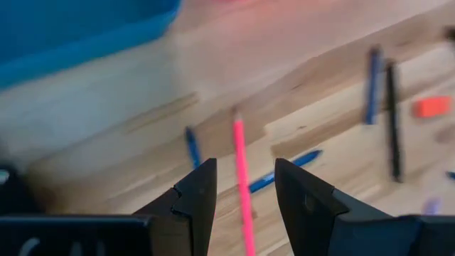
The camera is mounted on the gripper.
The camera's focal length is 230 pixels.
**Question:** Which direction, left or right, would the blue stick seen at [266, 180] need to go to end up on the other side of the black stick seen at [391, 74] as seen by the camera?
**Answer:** right

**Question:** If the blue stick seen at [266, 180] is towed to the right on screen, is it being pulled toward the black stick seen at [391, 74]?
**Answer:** yes

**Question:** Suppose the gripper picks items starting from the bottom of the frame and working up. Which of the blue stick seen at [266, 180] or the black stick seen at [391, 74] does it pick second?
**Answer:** the black stick

